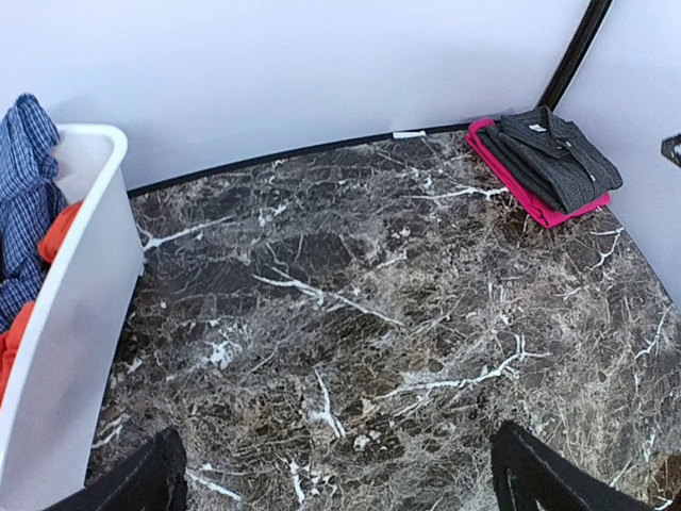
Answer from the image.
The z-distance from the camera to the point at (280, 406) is 32.1 centimetres.
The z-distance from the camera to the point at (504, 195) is 52.2 centimetres.
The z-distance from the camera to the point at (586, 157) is 51.2 centimetres.
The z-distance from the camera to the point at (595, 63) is 54.0 centimetres.
